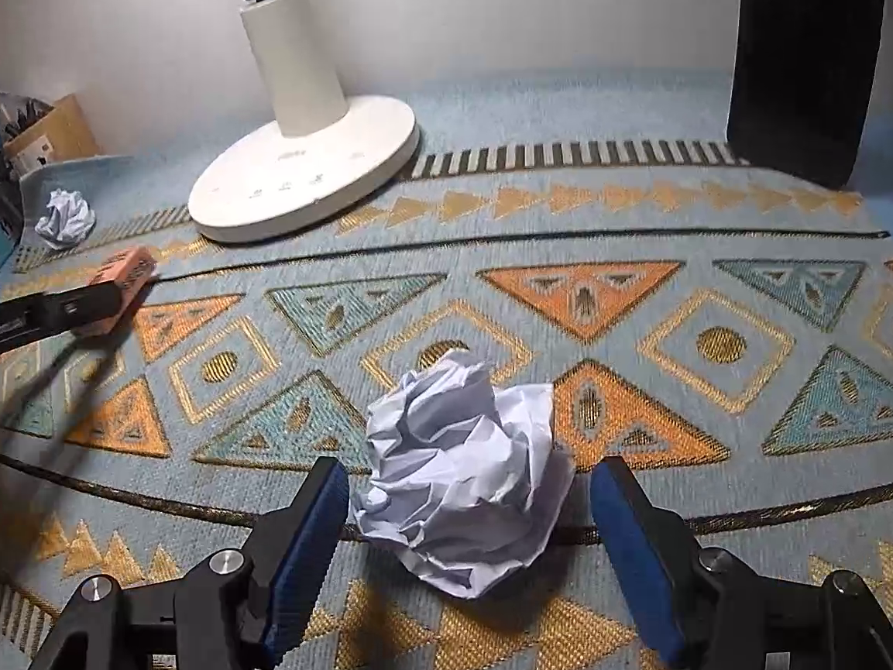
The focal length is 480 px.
**The crumpled white paper ball: how wide?**
4.9 cm

**Which sits further from the lens, the crumpled white paper ball or the black slab?**
the black slab

